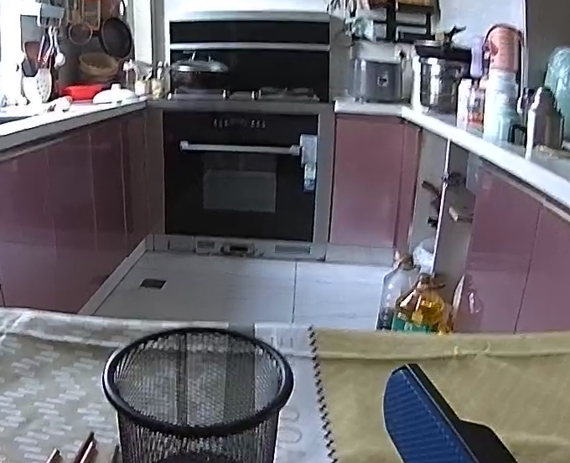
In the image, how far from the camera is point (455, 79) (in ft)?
6.58

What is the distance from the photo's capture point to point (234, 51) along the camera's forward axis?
2.65 metres

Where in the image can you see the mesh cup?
(197, 451)

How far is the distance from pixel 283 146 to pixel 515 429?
2.16 meters

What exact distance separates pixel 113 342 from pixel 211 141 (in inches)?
82.34

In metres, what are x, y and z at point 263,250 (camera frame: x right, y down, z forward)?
(-0.107, 0.096, 2.582)

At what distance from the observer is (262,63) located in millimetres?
2665

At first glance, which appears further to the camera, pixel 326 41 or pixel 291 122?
pixel 326 41

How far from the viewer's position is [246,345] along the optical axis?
261mm

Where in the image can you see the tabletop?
[546,455]

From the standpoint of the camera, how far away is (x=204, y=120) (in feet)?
7.83

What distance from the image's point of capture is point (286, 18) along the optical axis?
2.64 m

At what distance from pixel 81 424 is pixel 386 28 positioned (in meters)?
2.80

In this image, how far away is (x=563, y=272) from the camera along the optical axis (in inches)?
33.05

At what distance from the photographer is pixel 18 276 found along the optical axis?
4.168 feet

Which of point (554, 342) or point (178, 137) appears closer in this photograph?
point (554, 342)

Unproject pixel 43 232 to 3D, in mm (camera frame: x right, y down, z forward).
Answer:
(-722, 3, 1424)

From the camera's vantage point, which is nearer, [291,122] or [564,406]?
[564,406]

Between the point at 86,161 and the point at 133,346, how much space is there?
64.26 inches
